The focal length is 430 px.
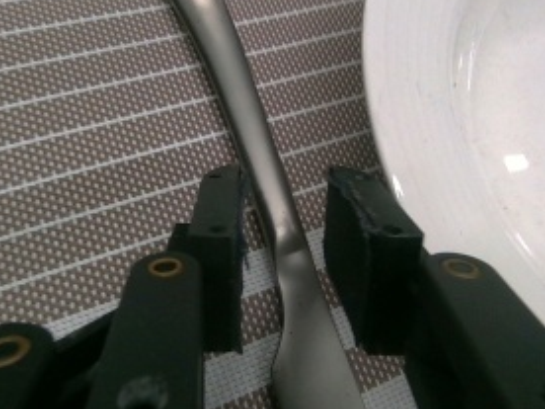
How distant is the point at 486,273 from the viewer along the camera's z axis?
0.07m

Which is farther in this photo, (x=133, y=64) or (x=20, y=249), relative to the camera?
(x=133, y=64)

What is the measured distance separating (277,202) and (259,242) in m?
0.01

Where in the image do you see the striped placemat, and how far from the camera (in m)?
[20, 137], 0.118 m

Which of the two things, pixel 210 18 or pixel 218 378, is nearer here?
pixel 218 378

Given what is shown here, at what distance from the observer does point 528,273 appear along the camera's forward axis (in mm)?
110

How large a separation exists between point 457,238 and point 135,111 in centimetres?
9.6

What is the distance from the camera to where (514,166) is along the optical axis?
143 millimetres

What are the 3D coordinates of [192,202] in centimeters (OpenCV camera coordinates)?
(-2.3, -0.1, 12.3)

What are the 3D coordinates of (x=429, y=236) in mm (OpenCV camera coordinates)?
(32, 6, 91)

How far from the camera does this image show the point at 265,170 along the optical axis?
12.9 centimetres

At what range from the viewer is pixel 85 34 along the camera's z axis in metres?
0.13

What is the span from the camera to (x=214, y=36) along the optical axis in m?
0.14

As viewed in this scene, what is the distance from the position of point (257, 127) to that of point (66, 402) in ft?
0.30

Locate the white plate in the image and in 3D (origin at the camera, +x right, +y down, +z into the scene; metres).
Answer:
[514, 107], at (0.082, -0.033, 0.151)

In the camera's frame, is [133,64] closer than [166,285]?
No

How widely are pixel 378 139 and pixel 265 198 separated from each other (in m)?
0.04

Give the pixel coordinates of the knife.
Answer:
(257,170)

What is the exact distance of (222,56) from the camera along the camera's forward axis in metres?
0.14

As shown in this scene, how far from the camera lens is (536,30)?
0.16 m
